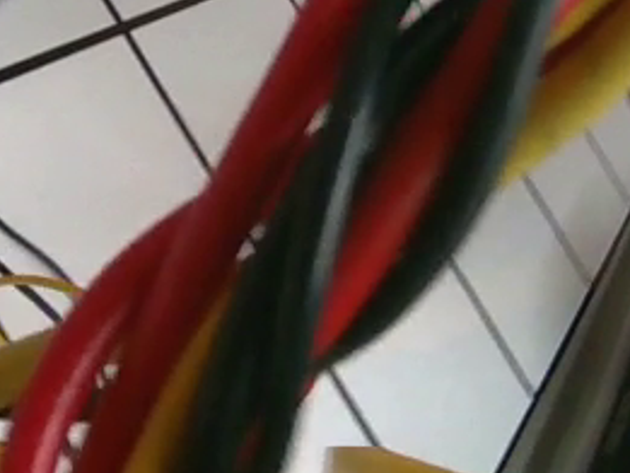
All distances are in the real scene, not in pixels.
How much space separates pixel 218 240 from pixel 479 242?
354 millimetres

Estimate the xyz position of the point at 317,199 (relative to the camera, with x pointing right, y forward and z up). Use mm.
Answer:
(0, 62, 2)

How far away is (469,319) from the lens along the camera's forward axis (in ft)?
1.270

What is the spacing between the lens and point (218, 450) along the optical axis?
71mm

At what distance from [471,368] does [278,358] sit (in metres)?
0.316

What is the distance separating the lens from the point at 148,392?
72 mm

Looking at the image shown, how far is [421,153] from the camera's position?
0.204ft

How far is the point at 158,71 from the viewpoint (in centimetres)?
29.9

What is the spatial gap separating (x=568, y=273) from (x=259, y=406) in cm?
41.7

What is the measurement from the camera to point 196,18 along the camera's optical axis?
0.323m

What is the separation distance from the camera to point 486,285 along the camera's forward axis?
40.6 cm

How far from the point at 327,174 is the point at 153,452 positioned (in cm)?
2.6

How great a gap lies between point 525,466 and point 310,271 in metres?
0.334

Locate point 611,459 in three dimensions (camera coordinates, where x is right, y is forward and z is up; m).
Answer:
(0.119, 0.425, -0.090)

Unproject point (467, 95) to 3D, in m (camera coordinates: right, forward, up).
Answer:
(0.009, 0.061, 0.009)

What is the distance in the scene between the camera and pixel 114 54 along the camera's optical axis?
28.5cm

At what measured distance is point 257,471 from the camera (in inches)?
2.91
